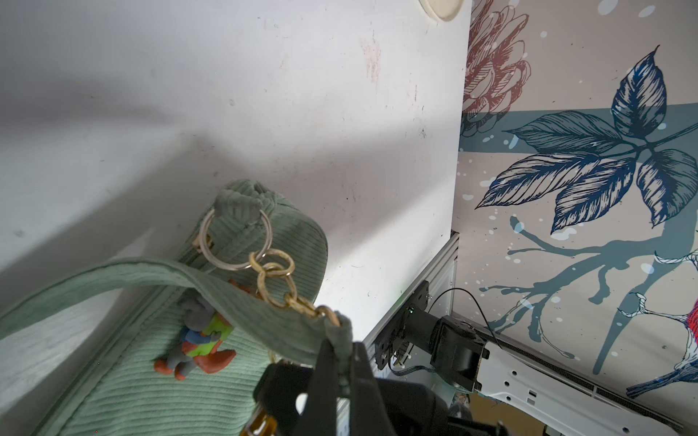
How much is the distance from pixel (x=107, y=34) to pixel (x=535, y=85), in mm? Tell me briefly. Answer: approx 657 mm
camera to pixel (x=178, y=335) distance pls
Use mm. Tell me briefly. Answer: About 169 mm from the camera.
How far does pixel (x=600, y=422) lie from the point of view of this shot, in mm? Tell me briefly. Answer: Maybe 300 mm.
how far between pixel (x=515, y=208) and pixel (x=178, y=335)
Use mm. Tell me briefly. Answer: Around 687 mm.
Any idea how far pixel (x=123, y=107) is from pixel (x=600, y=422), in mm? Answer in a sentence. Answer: It comes to 551 mm.
